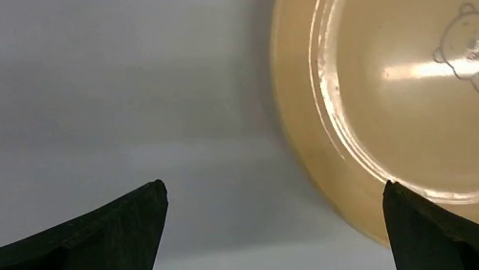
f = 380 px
How far are the gripper fingertips from the cream plate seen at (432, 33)? Measure in mm. Reply in plain English.

The Euclidean distance from the gripper fingertips to the cream plate is 102 mm.

